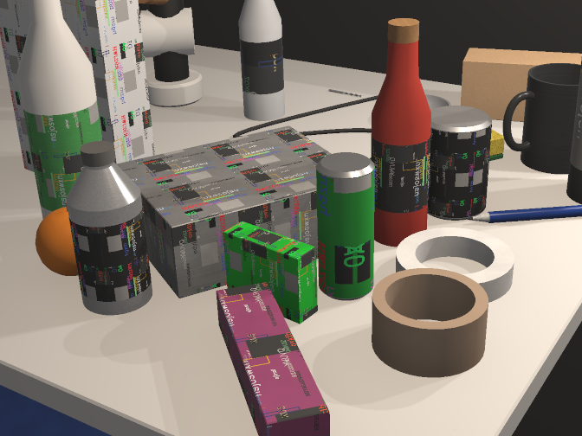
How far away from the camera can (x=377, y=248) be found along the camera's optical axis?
942mm

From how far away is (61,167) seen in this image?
0.928 meters

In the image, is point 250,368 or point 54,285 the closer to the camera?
point 250,368

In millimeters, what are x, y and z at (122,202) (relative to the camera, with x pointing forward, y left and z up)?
(802, 151, 14)

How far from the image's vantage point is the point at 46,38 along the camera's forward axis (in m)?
0.883

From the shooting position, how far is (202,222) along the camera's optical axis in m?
0.843

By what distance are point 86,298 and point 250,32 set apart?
1.724 feet

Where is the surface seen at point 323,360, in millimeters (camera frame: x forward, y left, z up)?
(770, -28, -122)

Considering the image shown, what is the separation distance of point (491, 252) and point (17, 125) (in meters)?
0.616

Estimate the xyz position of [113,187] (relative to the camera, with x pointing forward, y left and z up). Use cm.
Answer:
(80.0, 15.9, 2.7)

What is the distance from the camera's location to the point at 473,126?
0.945 metres

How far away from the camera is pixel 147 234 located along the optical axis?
914 mm

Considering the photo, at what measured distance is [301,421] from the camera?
0.648m

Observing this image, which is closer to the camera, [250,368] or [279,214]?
[250,368]

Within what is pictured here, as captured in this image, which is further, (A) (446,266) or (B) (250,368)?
(A) (446,266)

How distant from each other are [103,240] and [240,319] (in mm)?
150

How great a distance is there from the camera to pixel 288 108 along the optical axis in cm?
133.0

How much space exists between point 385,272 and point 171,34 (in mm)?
588

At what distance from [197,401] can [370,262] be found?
0.219 metres

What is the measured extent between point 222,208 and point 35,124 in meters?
0.219

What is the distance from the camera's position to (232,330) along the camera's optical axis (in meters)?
0.747
